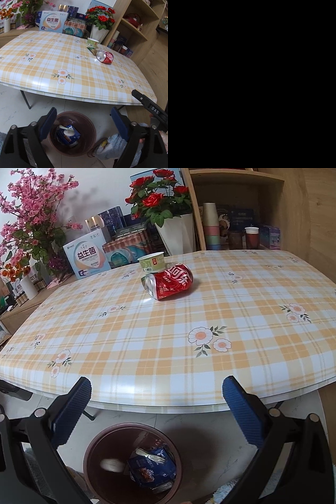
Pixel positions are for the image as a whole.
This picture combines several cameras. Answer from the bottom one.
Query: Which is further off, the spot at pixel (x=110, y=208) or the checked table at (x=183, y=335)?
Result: spot at pixel (x=110, y=208)
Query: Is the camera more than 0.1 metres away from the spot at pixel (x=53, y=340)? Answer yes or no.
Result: yes
